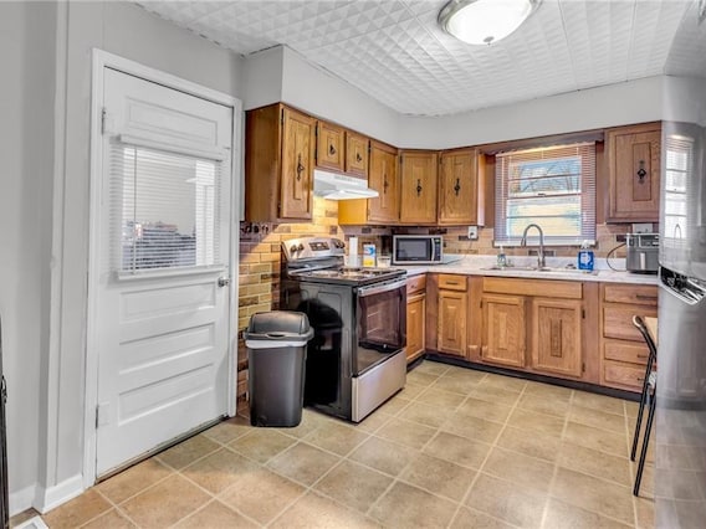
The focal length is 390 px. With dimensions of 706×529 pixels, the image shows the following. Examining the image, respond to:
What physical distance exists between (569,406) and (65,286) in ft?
10.7

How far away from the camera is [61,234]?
171 centimetres

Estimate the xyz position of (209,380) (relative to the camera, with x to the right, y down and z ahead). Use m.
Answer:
(-0.94, 0.76, 2.49)

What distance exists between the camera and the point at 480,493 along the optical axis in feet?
6.21

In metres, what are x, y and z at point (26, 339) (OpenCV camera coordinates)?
(-1.45, 0.33, 1.67)

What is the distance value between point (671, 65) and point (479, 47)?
1724 millimetres

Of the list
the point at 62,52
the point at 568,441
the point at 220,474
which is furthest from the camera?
the point at 568,441

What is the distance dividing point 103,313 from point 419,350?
105 inches

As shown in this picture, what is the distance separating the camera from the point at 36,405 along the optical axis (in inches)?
67.2

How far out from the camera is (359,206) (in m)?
3.59

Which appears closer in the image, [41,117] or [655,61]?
[41,117]

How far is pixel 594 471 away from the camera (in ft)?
6.85

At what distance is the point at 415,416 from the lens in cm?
269

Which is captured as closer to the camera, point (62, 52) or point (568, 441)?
point (62, 52)

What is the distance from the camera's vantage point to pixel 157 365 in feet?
7.17

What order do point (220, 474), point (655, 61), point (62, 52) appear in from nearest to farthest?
point (62, 52) < point (220, 474) < point (655, 61)

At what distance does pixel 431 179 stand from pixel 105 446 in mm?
3474

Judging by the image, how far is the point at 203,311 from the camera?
2.43m

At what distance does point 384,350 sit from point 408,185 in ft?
6.10

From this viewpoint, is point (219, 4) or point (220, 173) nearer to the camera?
point (219, 4)

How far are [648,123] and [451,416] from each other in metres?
2.72

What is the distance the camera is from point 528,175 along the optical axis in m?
3.96

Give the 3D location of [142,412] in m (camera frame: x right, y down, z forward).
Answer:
(-1.18, 0.83, 2.12)
